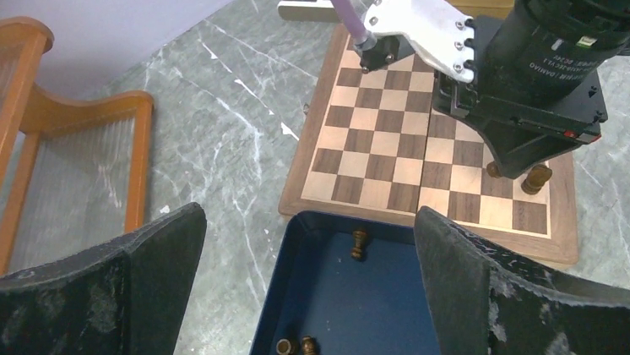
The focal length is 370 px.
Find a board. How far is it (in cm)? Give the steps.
Pixel: (390, 158)
Edges: (306, 118), (574, 202)
Size in pixels = √((574 − 306)² + (202 − 118)²) = 281 px
True size ≈ 29.2 cm
Depth = focal length × true size ÷ size in pixels = 370 × 29.2 ÷ 281 = 38.4 cm
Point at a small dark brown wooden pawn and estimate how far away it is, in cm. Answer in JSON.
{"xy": [539, 176], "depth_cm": 33.0}
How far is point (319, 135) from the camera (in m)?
0.428
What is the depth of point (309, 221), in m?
0.369
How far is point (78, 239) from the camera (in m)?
0.441
